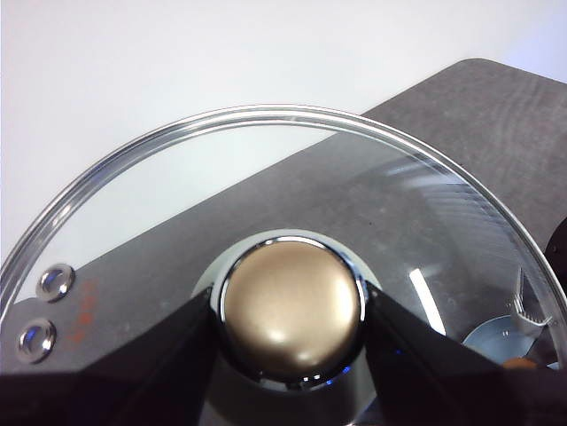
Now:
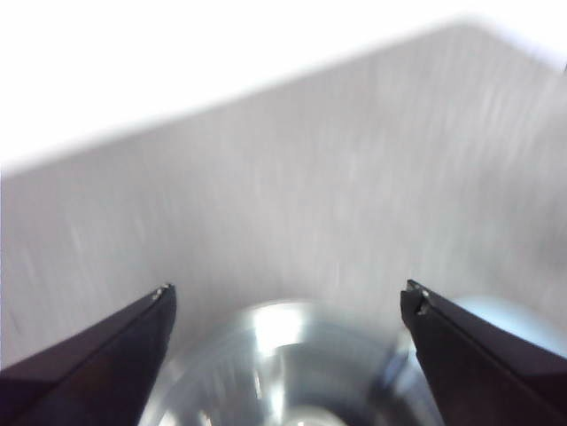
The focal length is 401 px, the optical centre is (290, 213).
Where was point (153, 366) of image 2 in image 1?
on the gripper
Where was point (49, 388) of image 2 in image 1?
on the gripper
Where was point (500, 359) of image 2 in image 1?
on the gripper
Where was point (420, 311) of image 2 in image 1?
on the gripper
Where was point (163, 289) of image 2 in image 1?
on the gripper
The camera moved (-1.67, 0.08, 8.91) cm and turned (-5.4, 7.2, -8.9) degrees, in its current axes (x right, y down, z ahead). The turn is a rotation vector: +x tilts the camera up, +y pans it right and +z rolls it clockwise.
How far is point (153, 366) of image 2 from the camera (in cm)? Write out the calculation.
Same point in image 1: it moves with the camera, so can't triangulate
Depth ≈ 11.3 cm
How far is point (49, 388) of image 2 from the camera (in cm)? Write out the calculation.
Same point in image 1: it moves with the camera, so can't triangulate
Depth ≈ 7.2 cm
